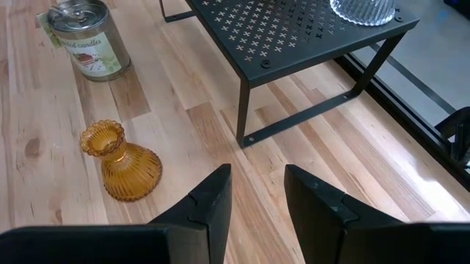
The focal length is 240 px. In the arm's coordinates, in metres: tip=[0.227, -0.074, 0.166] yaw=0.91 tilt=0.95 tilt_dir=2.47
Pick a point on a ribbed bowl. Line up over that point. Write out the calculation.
Ribbed bowl: at (364, 12)
Where the gripper would land: (248, 241)
Error right in the picture ≈ 0.119 m
Error up in the picture ≈ 0.197 m
Picture right, in the arm's axes = (cos(yaw), sin(yaw)) = (cos(0.91), sin(0.91)) = (0.614, 0.790)
Picture up, in the arm's axes = (-sin(yaw), cos(yaw)) = (-0.790, 0.614)
Move = error right × picture right + error up × picture up = 0.119 × (0.614, 0.790) + 0.197 × (-0.790, 0.614) = (-0.083, 0.215) m
Target = tip + move = (0.227, -0.074) + (-0.083, 0.215) = (0.144, 0.141) m
Length of the move = √((-0.083)² + 0.215²) = 0.230 m
Lined up already (within 0.02 m)? 0.230 ≥ 0.02, so no
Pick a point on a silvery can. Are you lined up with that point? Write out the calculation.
Silvery can: at (81, 22)
Where the gripper would land: (248, 241)
Error right in the picture ≈ -0.214 m
Error up in the picture ≈ 0.243 m
Picture right, in the arm's axes = (cos(yaw), sin(yaw)) = (cos(0.91), sin(0.91)) = (0.614, 0.790)
Picture up, in the arm's axes = (-sin(yaw), cos(yaw)) = (-0.790, 0.614)
Move = error right × picture right + error up × picture up = -0.214 × (0.614, 0.790) + 0.243 × (-0.790, 0.614) = (-0.323, -0.020) m
Target = tip + move = (0.227, -0.074) + (-0.323, -0.020) = (-0.096, -0.094) m
Length of the move = √((-0.323)² + (-0.020)²) = 0.324 m
Lined up (within 0.02 m)? 0.324 ≥ 0.02, so no
